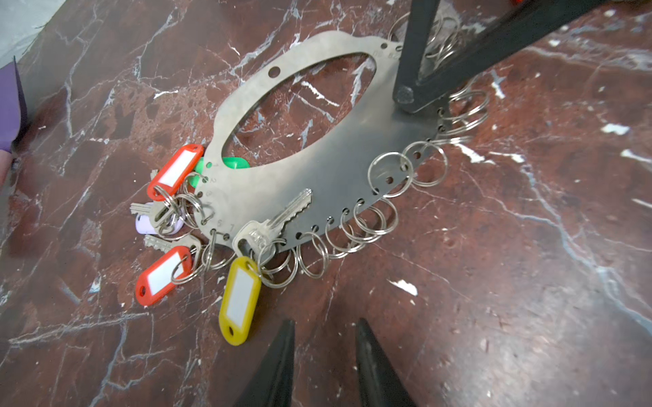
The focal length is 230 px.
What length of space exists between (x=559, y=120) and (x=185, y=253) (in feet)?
0.720

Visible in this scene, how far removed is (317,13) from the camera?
17.4 cm

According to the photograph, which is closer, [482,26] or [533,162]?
[533,162]

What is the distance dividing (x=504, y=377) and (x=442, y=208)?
7.0cm

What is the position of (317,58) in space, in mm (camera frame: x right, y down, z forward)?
(-5, -93, 159)

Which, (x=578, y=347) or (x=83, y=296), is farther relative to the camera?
(x=83, y=296)

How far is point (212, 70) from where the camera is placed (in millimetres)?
192

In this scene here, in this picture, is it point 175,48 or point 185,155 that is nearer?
point 185,155

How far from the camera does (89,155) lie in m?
0.210

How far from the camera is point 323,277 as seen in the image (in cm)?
12.5

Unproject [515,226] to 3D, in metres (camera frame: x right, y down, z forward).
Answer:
(0.089, 0.010, 0.106)

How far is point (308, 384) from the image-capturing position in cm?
11.4

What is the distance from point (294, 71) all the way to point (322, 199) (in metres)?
0.093

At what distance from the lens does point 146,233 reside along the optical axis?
0.547ft

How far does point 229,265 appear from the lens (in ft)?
0.470

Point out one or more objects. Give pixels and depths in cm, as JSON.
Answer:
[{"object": "keys", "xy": [249, 234], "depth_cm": 12.8}]

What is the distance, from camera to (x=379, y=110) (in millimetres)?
136

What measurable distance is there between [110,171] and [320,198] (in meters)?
0.195
